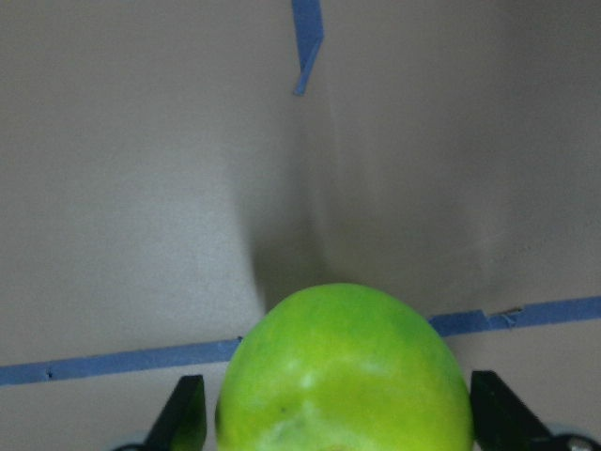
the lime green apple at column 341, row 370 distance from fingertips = 3.0 cm
